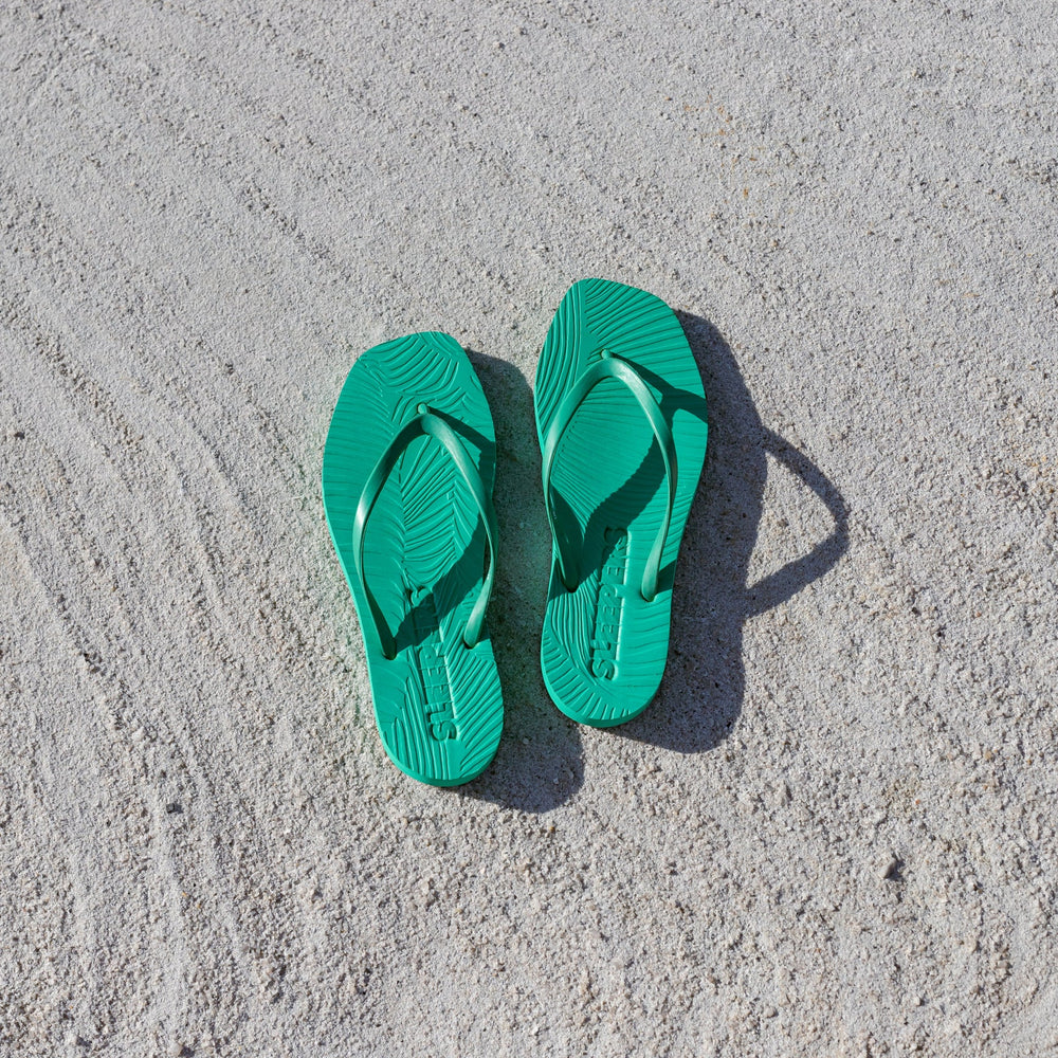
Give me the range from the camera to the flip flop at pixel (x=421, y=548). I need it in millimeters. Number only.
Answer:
846
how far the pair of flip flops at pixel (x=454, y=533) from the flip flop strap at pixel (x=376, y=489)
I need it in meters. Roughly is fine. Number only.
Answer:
0.07
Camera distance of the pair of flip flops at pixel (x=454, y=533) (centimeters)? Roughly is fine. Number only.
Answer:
85
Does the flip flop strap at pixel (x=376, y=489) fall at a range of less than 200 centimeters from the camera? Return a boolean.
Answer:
true
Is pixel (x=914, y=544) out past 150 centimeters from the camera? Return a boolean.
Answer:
false
